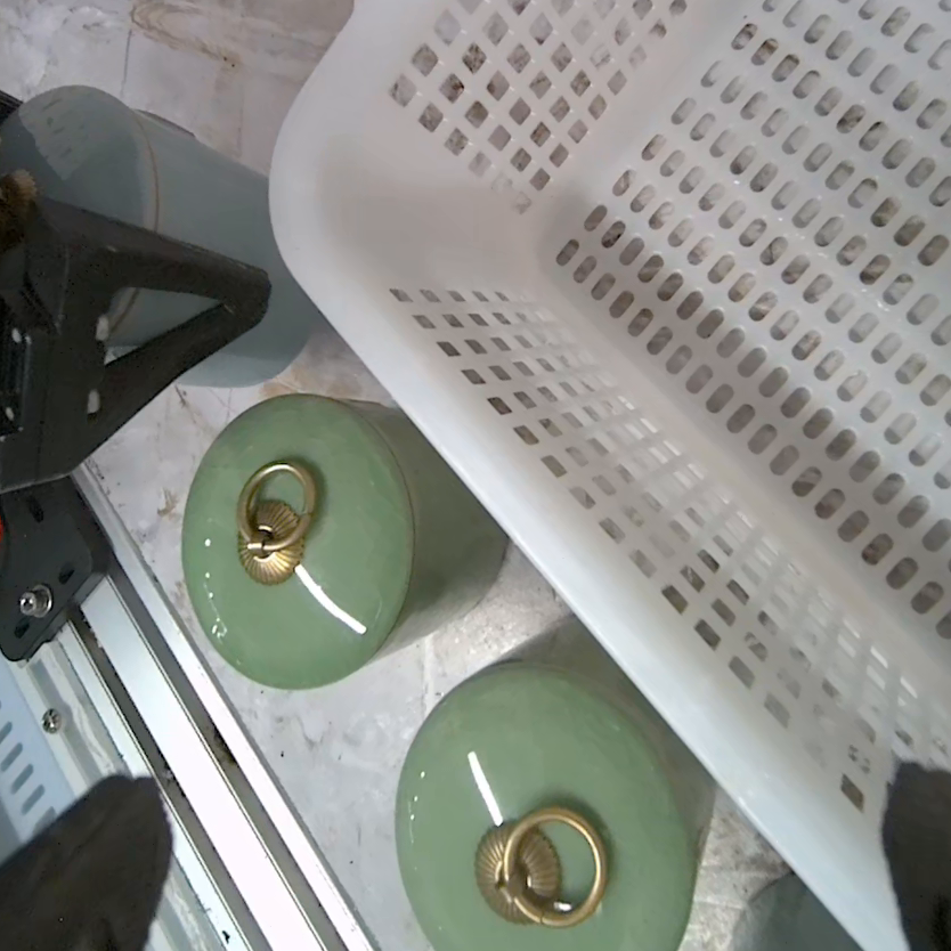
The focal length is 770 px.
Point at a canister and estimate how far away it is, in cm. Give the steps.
Position in the image: (344, 542)
Endpoints: (245, 411), (394, 647)
Size in pixels = √((394 - 245)² + (647 - 411)²) = 279 px
Real size ≈ 7.8 cm
Distance = focal length × real size / size in pixels = 770 × 7.8 / 279 = 21.5 cm
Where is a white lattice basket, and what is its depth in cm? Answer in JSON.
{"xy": [923, 513], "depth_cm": 24.5}
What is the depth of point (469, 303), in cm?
23.1
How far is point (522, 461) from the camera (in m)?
0.181
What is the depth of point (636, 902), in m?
0.177
